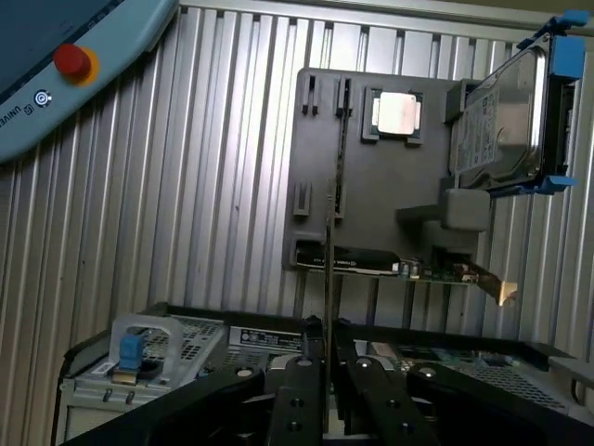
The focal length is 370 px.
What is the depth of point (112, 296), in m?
0.390
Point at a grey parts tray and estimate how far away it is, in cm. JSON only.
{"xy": [393, 172], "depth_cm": 38.4}
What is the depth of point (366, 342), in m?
0.374
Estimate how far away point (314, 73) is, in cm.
38.7
